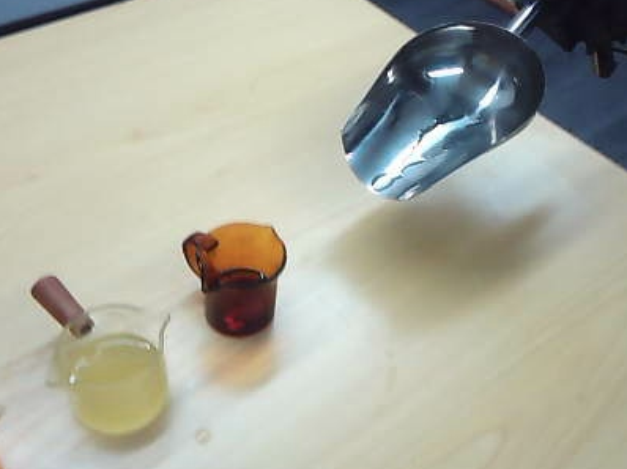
Measured from the camera, the handle near column 525, row 19 is 59.0 centimetres away.
Measured from the camera, the ice scoop near column 445, row 107 is 53.4 centimetres away.
At its longest, the ice scoop near column 445, row 107 measures roughly 16.7 centimetres.
